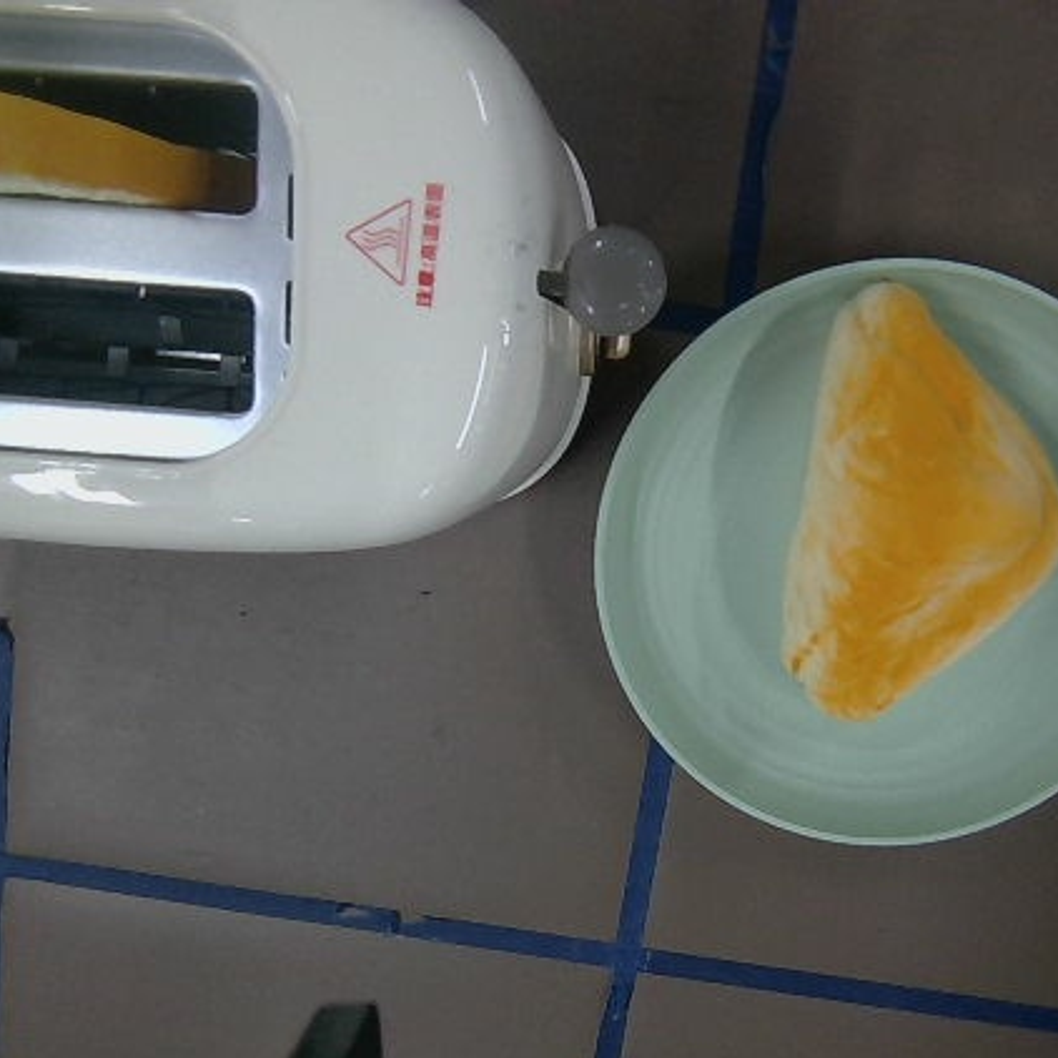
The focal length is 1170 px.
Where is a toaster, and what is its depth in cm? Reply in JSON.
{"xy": [161, 277], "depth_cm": 25.1}
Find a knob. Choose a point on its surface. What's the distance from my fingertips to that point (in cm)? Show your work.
Where the fingertips would meet: at (727, 1021), depth ~ 16.0 cm
Knob: at (615, 272), depth ~ 26.0 cm
Forward = object depth - fingertip depth = 26.0 - 16.0 = 10.0 cm
Right of the fingertips ~ -1.8 cm
Down from the fingertips ~ -13.1 cm
Total distance = sqrt(forward**2 + right**2 + down**2) = sqrt(10.0**2 + (-1.8)**2 + (-13.1)**2) = 16.6 cm
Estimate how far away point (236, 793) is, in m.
0.434
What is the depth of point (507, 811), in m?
0.432
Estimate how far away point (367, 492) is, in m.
0.255
